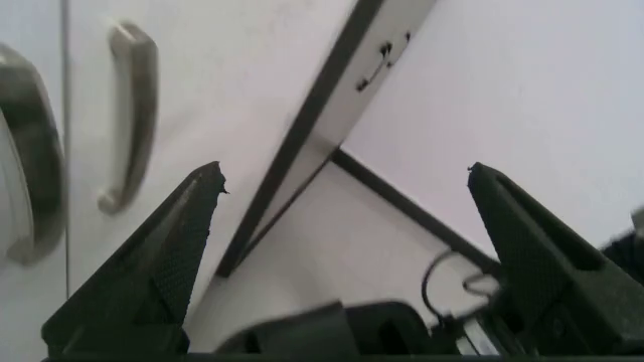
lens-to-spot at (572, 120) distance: 1072 millimeters.
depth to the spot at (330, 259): 1054 millimeters.
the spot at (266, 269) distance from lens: 931 millimeters.
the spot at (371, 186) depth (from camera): 1262 millimeters.
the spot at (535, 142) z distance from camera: 1145 millimeters.
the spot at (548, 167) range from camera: 1103 millimeters.
